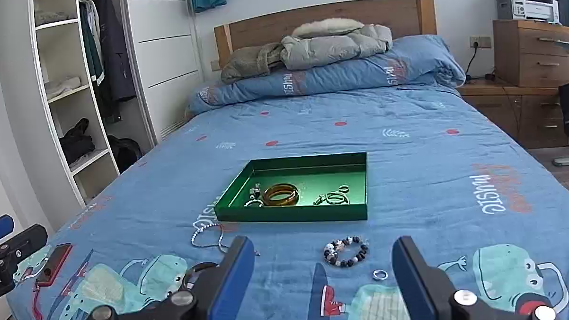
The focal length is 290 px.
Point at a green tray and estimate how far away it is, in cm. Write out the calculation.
Position in the image: (315, 175)
Endpoints: (227, 189), (366, 186)
Apparent size = √((366 − 227)² + (189 − 186)²) = 139 px
Physical size ≈ 30.9 cm
Distance from the camera = focal length × physical size ÷ apparent size = 290 × 30.9 ÷ 139 = 64.5 cm
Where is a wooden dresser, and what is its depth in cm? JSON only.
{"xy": [526, 59], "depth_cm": 139.5}
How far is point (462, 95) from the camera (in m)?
1.578
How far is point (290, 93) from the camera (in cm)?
153.9
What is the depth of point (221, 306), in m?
0.071
